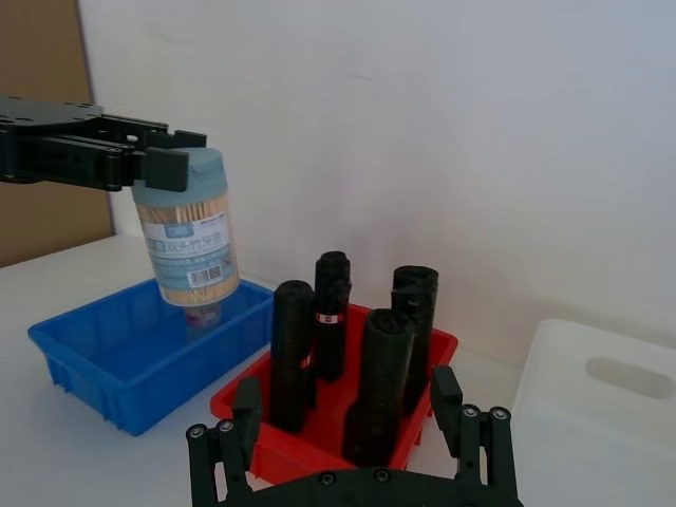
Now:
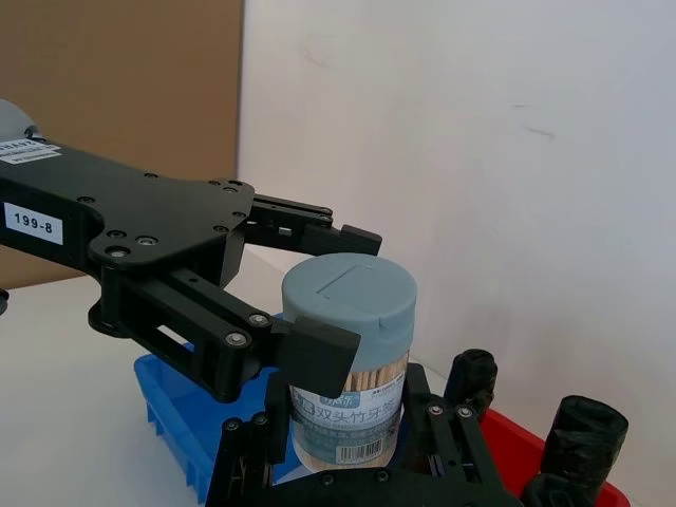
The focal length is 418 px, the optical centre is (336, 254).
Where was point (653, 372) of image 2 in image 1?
[467, 249]
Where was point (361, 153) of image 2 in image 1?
[221, 117]
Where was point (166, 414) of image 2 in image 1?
[68, 358]
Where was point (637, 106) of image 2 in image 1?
[420, 46]
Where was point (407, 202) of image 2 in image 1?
[268, 154]
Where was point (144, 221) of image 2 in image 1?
[16, 111]
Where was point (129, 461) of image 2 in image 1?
[40, 418]
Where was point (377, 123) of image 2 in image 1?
[230, 86]
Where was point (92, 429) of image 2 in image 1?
out of view
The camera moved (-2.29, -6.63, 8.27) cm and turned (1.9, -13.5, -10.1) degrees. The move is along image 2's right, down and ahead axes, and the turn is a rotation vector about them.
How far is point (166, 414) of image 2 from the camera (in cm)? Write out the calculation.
Match in image 1: (68, 358)
Lens distortion: small
With the camera's turn undone = (68, 358) rotated by (-1.9, 13.5, 10.1) degrees = (176, 325)
Shift in y = 325 - 414 = -89 px
Pixels from centre = 325 - 254 = 71 px
Depth = (focal length * move down - pixels from centre * move ahead) / shift = (418 * (-6.63) - 71 * 8.27) / (-89) = (-2771.34 - 587.17) / (-89) = -3358.51 / (-89) = 37.7 cm
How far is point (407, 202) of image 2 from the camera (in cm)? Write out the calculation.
Match in image 1: (268, 154)
Lens distortion: small
With the camera's turn undone = (268, 154) rotated by (-1.9, 13.5, 10.1) degrees = (384, 167)
Shift in y = 167 - 202 = -35 px
Pixels from centre = 167 - 254 = -87 px
Depth = (focal length * move down - pixels from centre * move ahead) / shift = (418 * (-6.63) - (-87) * 8.27) / (-35) = (-2771.34 - (-719.49)) / (-35) = -2051.85 / (-35) = 58.6 cm
